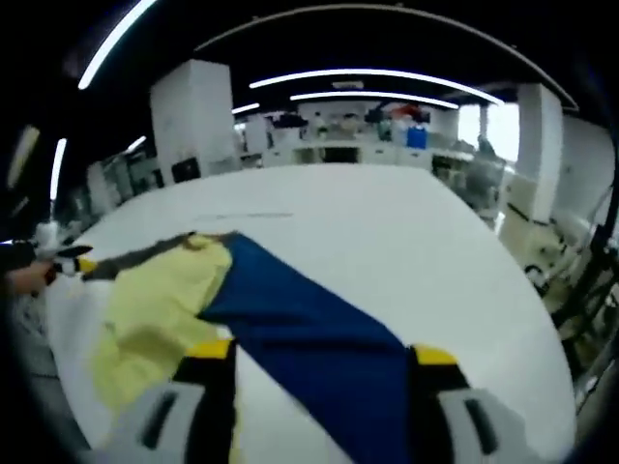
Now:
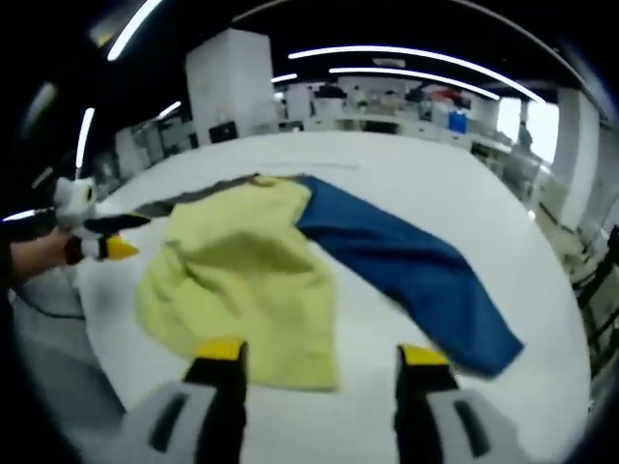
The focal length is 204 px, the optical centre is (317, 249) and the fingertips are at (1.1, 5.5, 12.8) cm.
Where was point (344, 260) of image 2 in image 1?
[249, 353]
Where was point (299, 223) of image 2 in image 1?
[209, 308]
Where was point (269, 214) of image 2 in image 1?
[184, 295]
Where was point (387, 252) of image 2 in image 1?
[297, 342]
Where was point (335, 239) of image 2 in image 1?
[242, 327]
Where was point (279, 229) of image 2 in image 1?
[184, 320]
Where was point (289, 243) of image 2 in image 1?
[188, 340]
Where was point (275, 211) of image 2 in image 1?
[189, 291]
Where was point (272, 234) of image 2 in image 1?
[177, 327]
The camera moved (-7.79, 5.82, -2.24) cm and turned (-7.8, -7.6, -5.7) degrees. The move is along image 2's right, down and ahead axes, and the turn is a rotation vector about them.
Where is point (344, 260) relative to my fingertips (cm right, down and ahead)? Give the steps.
In image 1: (249, 353)
Lens distortion: too large to triangulate
Depth ≈ 21.1 cm
Right of the camera = (x − centre x) × depth / focal length = (344 − 317) × 21.1 / 204 = 2.8 cm
Down from the camera = (y − centre y) × depth / focal length = (260 − 249) × 21.1 / 204 = 1.1 cm
From the fingertips = (right, down, depth) − fingertips = (2.8, 1.1, 21.1) − (1.1, 5.5, 12.8) = (1.7, -4.4, 8.3) cm
Between the fingers? no
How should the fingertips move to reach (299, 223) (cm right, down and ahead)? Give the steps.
In image 1: (209, 308)
Lens distortion: too large to triangulate
Depth ≈ 25.3 cm
Right of the camera = (x − centre x) × depth / focal length = (299 − 317) × 25.3 / 204 = -2.2 cm
Down from the camera = (y − centre y) × depth / focal length = (223 − 249) × 25.3 / 204 = -3.2 cm
From the fingertips = (right, down, depth) − fingertips = (-2.2, -3.2, 25.3) − (1.1, 5.5, 12.8) = (-3.3, -8.7, 12.5) cm
Between the fingers? no
